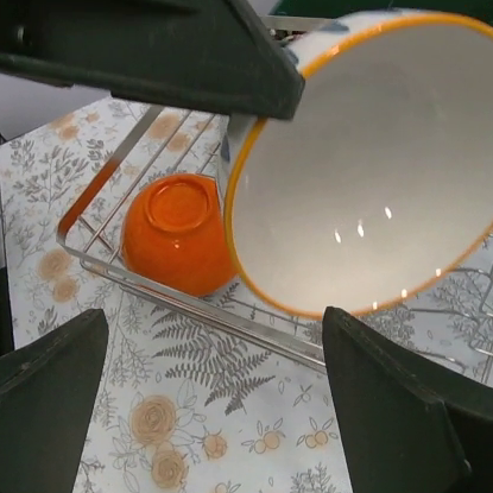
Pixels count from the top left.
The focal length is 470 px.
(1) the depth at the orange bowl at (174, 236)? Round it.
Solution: 0.37m
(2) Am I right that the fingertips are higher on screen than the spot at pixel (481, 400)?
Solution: yes
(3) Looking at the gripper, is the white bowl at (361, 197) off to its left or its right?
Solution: right
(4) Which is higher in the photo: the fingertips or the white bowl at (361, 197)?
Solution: the white bowl at (361, 197)
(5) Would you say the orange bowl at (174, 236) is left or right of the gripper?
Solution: left
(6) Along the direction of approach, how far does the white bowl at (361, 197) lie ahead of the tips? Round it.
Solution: 0.06m
